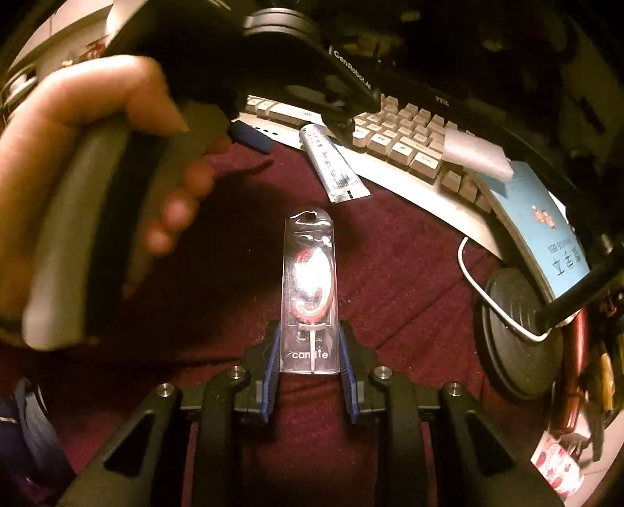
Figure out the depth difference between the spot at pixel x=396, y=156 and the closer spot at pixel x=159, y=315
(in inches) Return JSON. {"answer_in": 3.0}
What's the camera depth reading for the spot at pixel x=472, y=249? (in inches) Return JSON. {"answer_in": 6.7}
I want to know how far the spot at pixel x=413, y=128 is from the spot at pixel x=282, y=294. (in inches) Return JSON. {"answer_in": 9.4}
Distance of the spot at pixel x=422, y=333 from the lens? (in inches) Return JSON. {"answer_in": 5.2}
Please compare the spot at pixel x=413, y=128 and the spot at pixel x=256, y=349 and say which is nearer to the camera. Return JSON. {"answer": "spot at pixel x=256, y=349"}
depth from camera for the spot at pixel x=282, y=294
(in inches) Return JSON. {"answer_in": 5.2}
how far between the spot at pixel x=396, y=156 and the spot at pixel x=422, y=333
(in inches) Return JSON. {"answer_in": 6.4}
